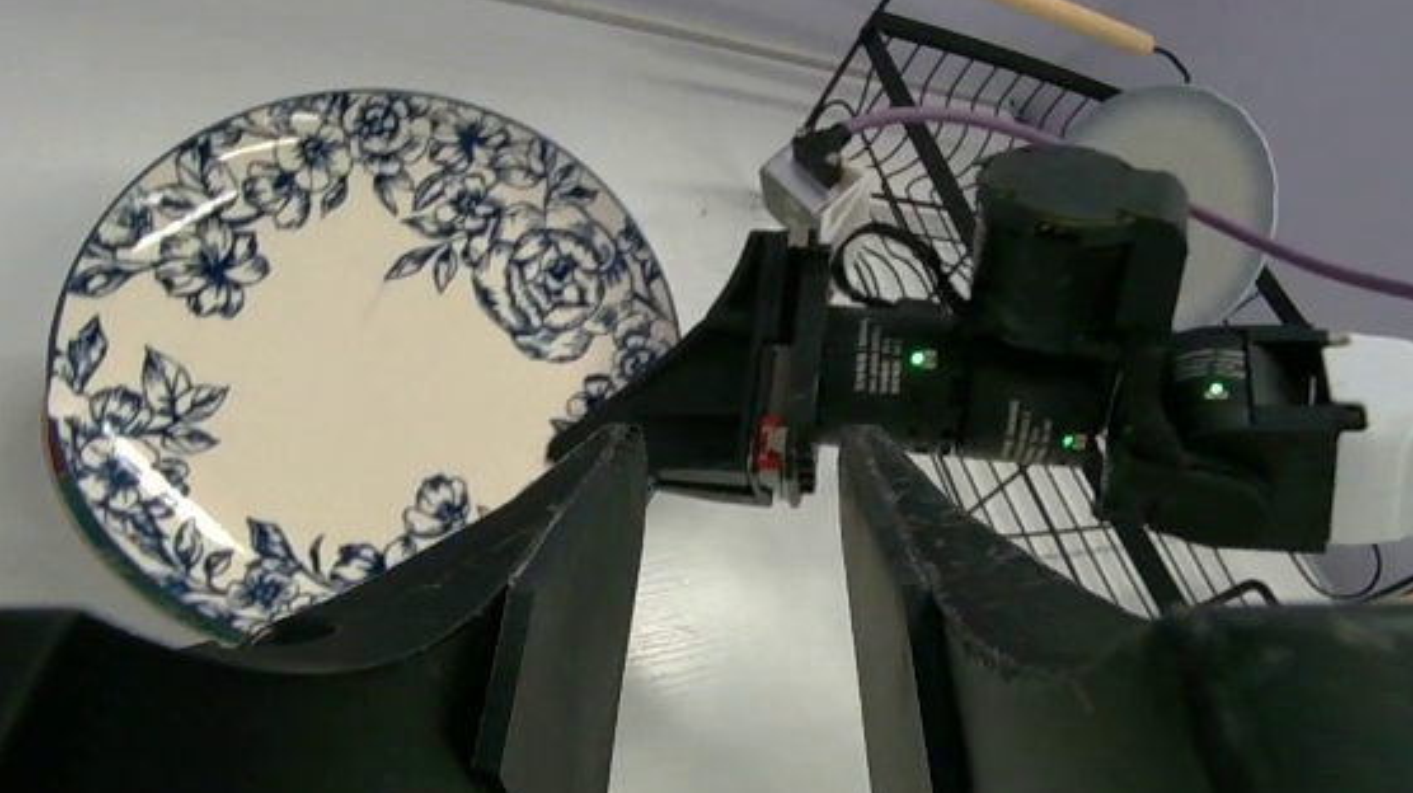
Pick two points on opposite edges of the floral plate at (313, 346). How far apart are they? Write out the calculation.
Real size ≈ 21.8 cm
Edge pixels: (58, 482), (599, 179)
Size in pixels = √((599 − 58)² + (482 − 179)²) = 620 px
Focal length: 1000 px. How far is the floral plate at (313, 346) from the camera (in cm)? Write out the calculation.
Depth = focal length × real size ÷ size in pixels = 1000 × 21.8 ÷ 620 = 35.2 cm
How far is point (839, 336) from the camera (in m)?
0.378
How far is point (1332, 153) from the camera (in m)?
0.829
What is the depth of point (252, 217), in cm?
36.3
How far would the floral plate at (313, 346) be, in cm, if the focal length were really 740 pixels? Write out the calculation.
Depth = focal length × real size ÷ size in pixels = 740 × 21.8 ÷ 620 = 26.0 cm
